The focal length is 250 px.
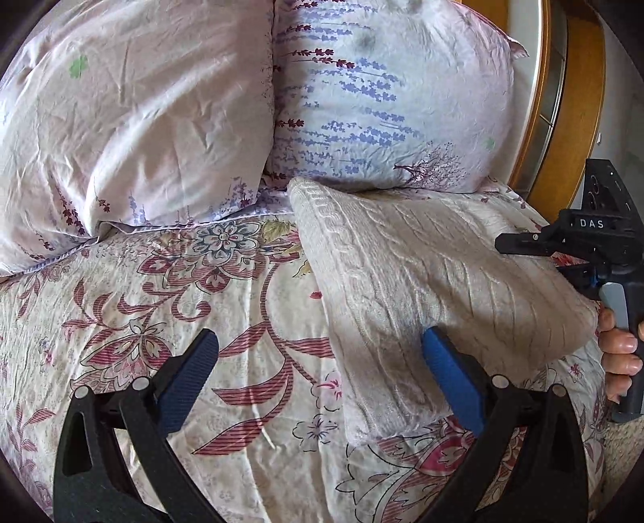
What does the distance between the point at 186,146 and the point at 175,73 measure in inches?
2.82

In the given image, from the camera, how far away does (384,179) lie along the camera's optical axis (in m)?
0.302

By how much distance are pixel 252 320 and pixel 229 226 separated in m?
0.116

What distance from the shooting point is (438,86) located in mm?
215

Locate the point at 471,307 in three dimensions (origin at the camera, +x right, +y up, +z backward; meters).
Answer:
(0.092, -0.028, -0.129)

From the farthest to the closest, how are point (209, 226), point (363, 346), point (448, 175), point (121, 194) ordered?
point (448, 175) > point (209, 226) > point (121, 194) > point (363, 346)

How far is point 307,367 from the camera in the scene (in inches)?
5.73

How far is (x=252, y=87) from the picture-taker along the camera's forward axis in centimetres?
18.1

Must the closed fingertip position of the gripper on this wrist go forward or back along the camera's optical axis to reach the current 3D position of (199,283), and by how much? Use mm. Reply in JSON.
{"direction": "forward", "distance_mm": 58}

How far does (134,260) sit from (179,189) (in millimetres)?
85

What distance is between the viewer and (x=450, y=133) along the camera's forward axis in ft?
0.844

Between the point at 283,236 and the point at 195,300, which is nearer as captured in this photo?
the point at 195,300

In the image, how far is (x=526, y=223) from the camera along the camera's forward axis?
334 millimetres

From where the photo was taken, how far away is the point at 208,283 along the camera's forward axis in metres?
0.188

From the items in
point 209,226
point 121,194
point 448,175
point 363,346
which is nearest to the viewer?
point 363,346

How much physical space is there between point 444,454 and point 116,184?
326 mm

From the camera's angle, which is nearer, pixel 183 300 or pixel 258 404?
pixel 258 404

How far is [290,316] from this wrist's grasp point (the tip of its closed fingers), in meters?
0.048

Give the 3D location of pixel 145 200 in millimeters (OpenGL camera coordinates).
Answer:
(-168, 59, -189)

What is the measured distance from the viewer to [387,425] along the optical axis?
0.299 ft

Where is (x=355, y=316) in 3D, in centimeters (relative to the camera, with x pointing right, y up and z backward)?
(1.8, -2.8, -12.4)

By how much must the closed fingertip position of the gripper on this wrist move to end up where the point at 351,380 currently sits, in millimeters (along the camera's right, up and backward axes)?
(14, -19, 27)

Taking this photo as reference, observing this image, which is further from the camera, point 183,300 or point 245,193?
point 245,193

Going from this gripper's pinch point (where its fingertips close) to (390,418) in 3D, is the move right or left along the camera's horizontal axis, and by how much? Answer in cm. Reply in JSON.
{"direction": "right", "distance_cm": 3.2}

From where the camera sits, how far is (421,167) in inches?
11.70

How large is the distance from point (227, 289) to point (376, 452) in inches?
6.22

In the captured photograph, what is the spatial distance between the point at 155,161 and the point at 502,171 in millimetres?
776
